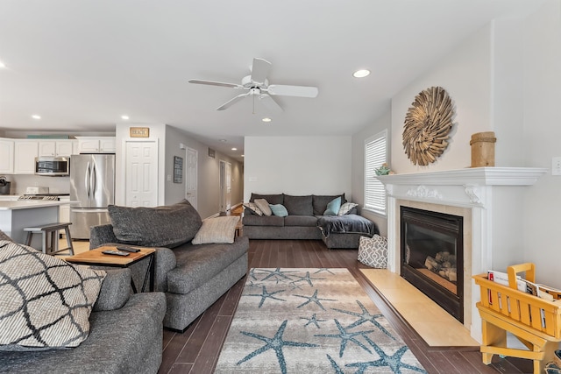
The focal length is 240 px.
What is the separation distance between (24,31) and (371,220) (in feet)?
16.7

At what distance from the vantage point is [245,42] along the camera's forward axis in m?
2.03

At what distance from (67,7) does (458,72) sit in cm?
305

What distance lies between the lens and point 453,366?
1541mm

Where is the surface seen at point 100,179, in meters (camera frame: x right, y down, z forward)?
(-3.68, -0.14, 4.86)

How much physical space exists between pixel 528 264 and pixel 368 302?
1.26m

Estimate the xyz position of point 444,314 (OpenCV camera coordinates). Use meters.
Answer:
(1.46, 1.14, 2.12)

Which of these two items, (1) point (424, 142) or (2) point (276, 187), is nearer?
(1) point (424, 142)

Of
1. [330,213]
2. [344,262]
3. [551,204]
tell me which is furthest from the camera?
[330,213]

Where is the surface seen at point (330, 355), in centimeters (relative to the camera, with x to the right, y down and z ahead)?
(34, 114, 161)

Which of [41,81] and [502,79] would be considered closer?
[502,79]

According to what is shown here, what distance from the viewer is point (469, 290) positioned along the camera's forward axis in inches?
74.8

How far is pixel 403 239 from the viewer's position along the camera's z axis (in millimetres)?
2975

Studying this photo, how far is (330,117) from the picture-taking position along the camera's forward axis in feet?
14.4

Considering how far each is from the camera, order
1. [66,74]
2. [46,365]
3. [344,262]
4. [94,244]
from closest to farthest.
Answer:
1. [46,365]
2. [94,244]
3. [66,74]
4. [344,262]

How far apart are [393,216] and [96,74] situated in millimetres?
3898

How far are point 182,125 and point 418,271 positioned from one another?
4.84 meters

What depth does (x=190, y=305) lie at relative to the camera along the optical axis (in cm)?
193

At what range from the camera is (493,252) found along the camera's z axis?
1.73 metres

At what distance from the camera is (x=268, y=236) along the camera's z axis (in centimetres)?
510

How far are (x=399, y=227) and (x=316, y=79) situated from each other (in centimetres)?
209

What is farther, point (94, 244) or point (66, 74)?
point (66, 74)

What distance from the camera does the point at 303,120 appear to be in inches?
180
